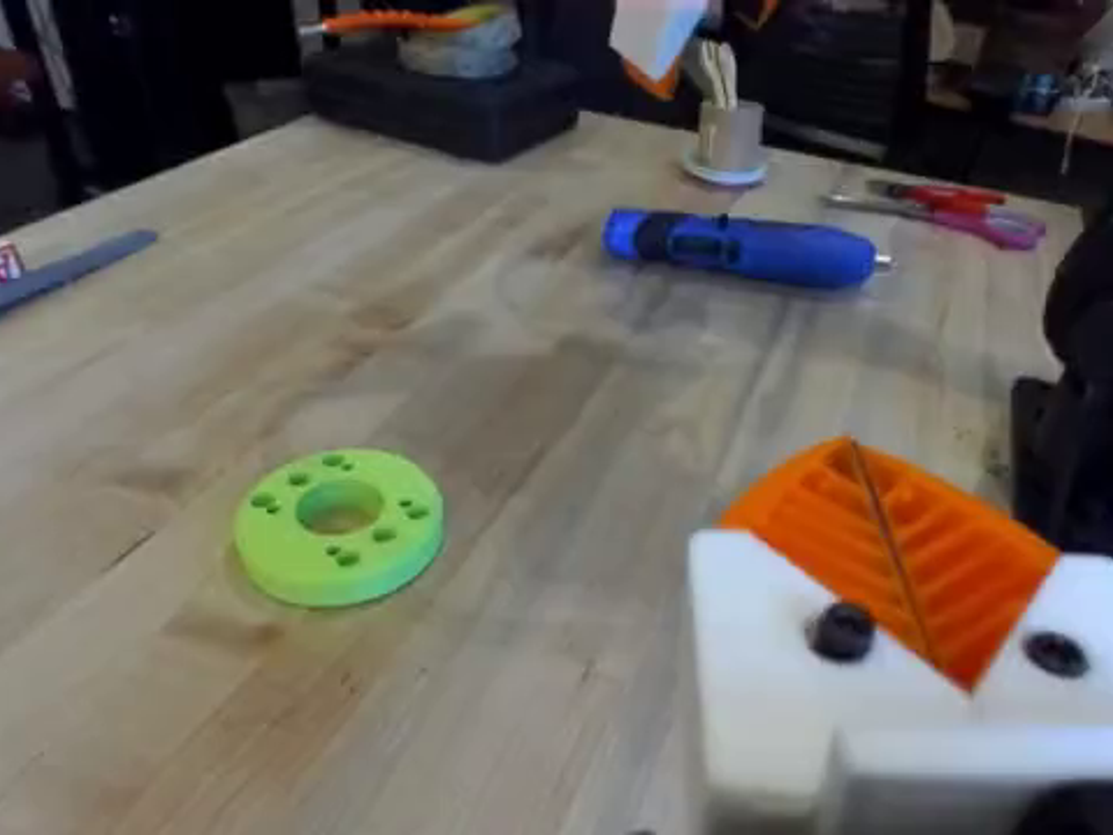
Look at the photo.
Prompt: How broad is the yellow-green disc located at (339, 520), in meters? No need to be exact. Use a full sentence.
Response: The real-world width of the yellow-green disc located at (339, 520) is close to 0.09 m.

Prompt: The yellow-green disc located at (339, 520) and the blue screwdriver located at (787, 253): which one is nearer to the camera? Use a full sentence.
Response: Between the yellow-green disc located at (339, 520) and the blue screwdriver located at (787, 253), the one closer to the camera is the yellow-green disc.

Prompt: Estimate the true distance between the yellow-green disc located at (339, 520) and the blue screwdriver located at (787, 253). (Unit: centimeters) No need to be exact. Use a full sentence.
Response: In the real scene, the yellow-green disc located at (339, 520) and the blue screwdriver located at (787, 253) are separated by 38 cm, point to point.

